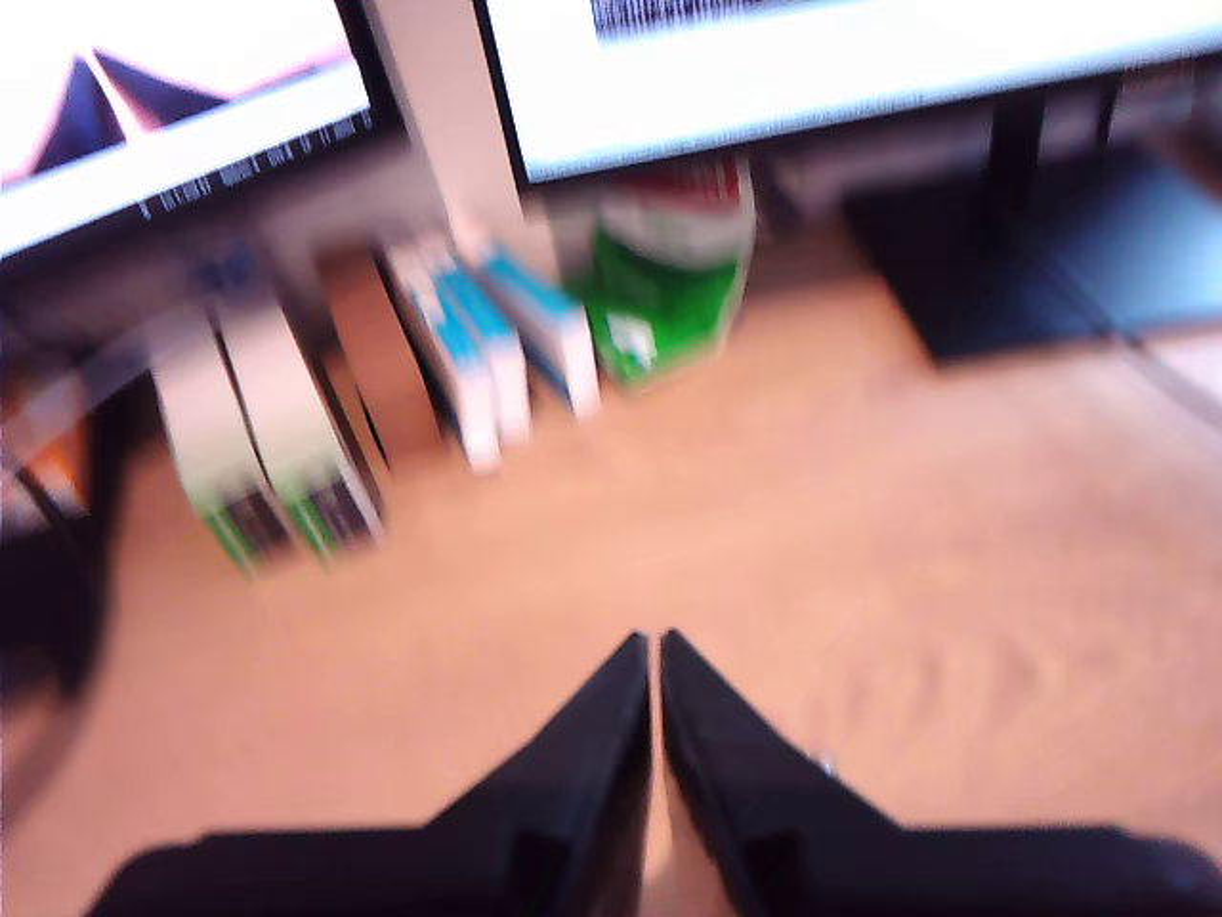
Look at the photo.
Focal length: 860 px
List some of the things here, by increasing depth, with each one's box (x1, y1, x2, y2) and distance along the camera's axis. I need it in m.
computer monitor: [0, 0, 403, 275]; 0.335 m
computer monitor: [477, 0, 1222, 357]; 0.347 m
green and white container: [218, 281, 384, 558]; 0.362 m
green and white container: [149, 313, 292, 569]; 0.365 m
brown box: [321, 250, 441, 472]; 0.397 m
green and white container: [571, 160, 756, 386]; 0.477 m

